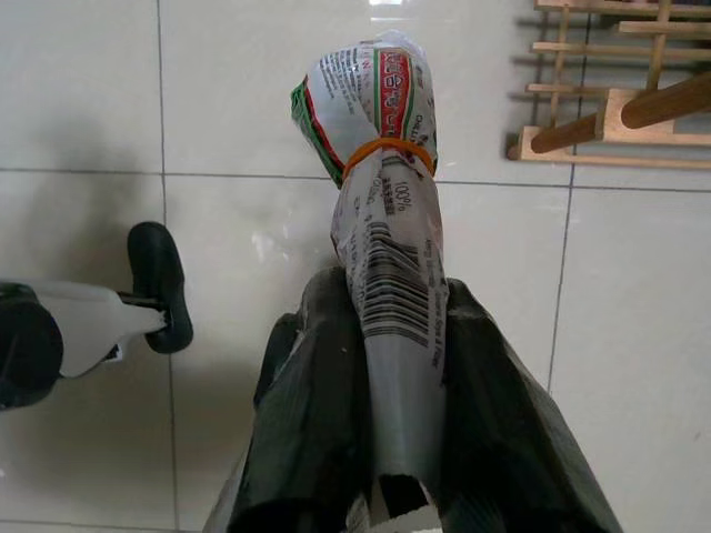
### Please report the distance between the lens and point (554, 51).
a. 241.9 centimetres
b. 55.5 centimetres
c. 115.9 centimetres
b

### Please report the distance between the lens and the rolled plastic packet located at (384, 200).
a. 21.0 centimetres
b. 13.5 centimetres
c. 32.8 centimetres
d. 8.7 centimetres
d

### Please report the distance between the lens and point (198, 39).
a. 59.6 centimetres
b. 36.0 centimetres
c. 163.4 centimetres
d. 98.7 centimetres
a

